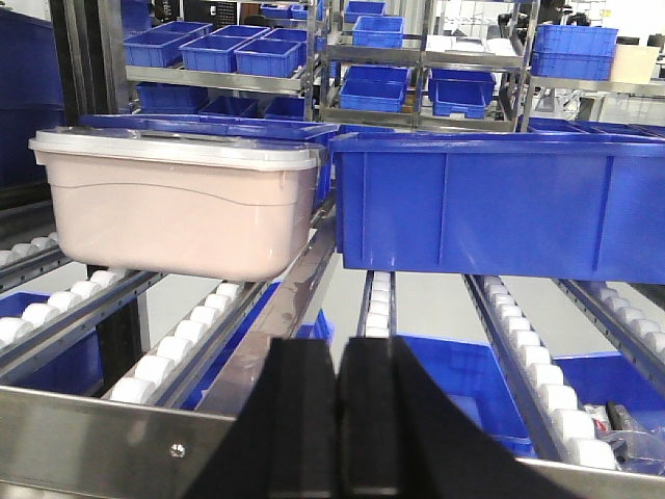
### How long would a straight line from the spot at (479, 376) to the spot at (639, 254) be? (in inches) Roughly is fine.
About 32 inches

### By what amount is the spot at (479, 376) deeper than the spot at (639, 254)? (in inches) Roughly is fine.
About 29 inches

### Tell me how far into the scene the spot at (145, 147) sits, measured from the camera. (in inches) Roughly is fine.
About 21 inches

